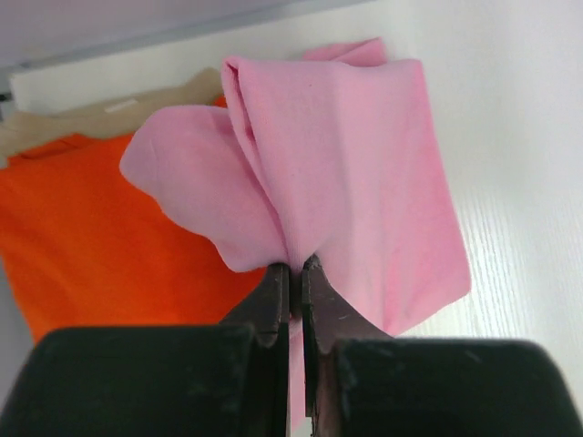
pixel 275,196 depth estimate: 5.4 inches
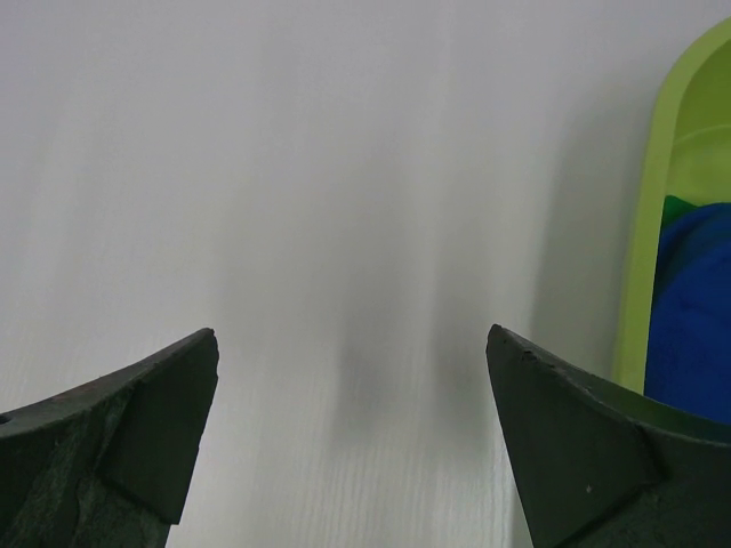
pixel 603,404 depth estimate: 3.3 inches
